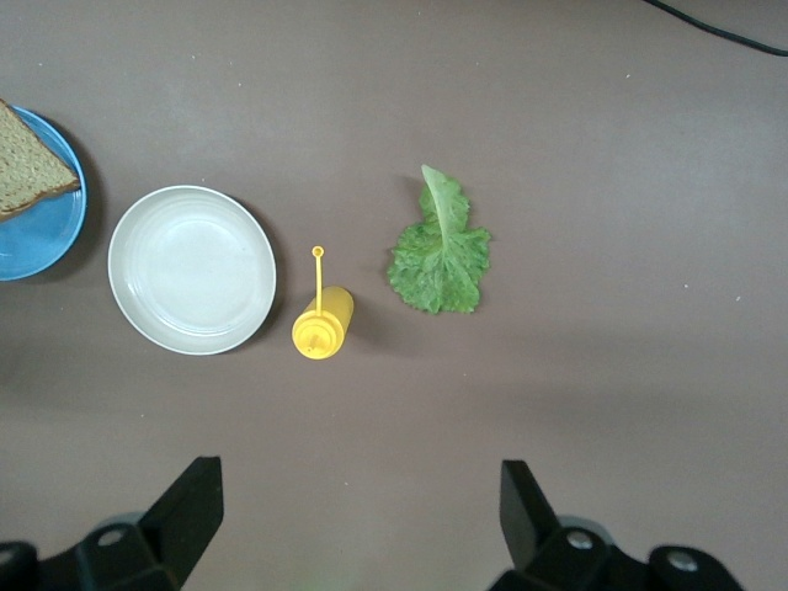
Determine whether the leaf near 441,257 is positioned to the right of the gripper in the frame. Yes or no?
yes
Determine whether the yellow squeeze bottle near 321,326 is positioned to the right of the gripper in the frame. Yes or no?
no
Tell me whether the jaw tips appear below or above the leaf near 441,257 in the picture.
below
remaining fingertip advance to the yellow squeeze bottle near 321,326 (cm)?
around 26.9 centimetres
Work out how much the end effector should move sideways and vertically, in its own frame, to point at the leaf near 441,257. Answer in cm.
6.5 centimetres right, 6.0 centimetres up
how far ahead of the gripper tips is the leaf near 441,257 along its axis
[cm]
around 38.9 centimetres
